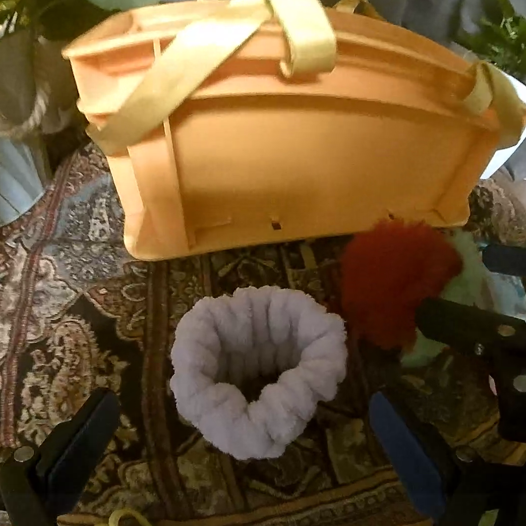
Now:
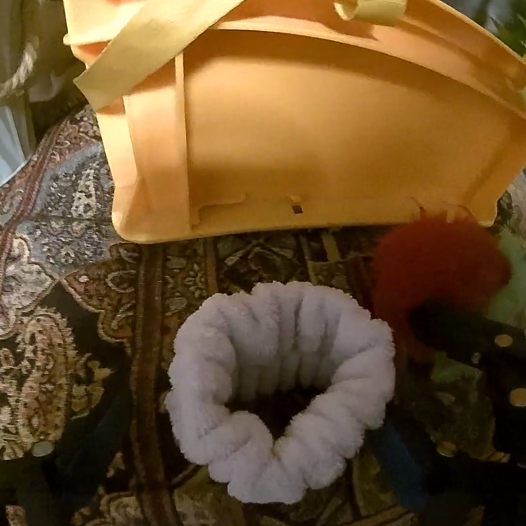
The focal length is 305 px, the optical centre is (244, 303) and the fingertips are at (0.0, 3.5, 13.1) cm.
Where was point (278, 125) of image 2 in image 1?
[252, 160]
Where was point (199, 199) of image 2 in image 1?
[194, 223]
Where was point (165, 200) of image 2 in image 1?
[166, 225]
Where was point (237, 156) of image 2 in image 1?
[222, 187]
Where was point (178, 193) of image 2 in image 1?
[176, 219]
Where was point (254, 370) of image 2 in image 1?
[238, 357]
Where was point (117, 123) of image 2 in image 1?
[123, 164]
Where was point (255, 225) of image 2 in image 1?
[241, 242]
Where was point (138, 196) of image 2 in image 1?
[144, 223]
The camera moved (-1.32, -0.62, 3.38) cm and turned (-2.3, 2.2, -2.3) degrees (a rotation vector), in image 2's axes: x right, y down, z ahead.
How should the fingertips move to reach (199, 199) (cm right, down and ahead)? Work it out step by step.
In image 1: (194, 223)
Lens distortion: small
Corrected for the turn = (194, 223) rotated by (2.3, -2.2, 2.3) degrees = (185, 207)
Disparity in x = 185 − 199 = -14 px
Pixels from centre = 185 − 244 = -59 px
Depth = (focal length × move right − pixels from centre × move ahead) / disparity = (305 × (-1.32) − (-59) × 3.38) / (-14) = (-402.6 − (-199.42)) / (-14) = -203.18 / (-14) = 14.5 cm
Right of the camera ≈ -2.2 cm
Down from the camera ≈ -5.2 cm
From the fingertips = (right, down, depth) − fingertips = (-2.2, -5.2, 14.5) − (0.0, 3.5, 13.1) = (-2.2, -8.7, 1.4) cm
Would the fingertips close on that exact spot? no
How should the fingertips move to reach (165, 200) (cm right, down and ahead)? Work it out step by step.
In image 1: (166, 225)
Lens distortion: small
Corrected for the turn = (166, 225) rotated by (2.3, -2.2, 2.3) degrees = (156, 208)
Disparity in x = 156 − 165 = -9 px, too small to triangulate
Depth ≈ 13.3 cm
Right of the camera ≈ -3.6 cm
Down from the camera ≈ -4.8 cm
From the fingertips = (right, down, depth) − fingertips = (-3.6, -4.8, 13.3) − (0.0, 3.5, 13.1) = (-3.6, -8.3, 0.2) cm
Would the fingertips close on that exact spot? no
